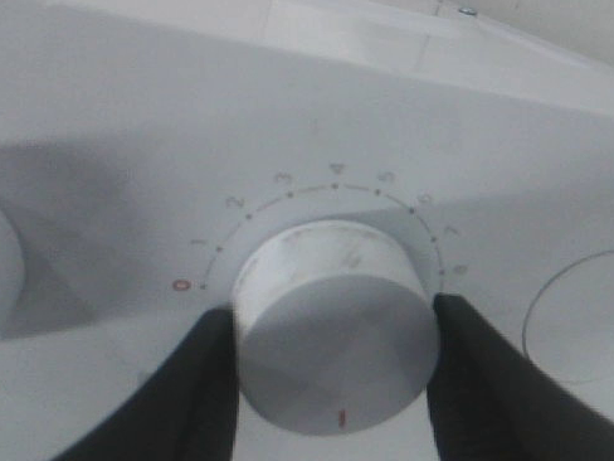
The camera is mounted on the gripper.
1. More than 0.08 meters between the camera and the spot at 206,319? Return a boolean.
true
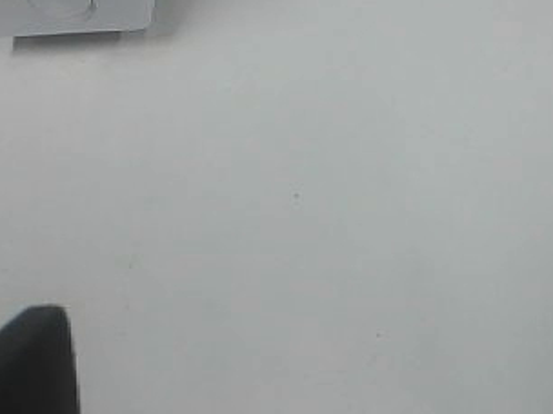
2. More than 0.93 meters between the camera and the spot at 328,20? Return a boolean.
false
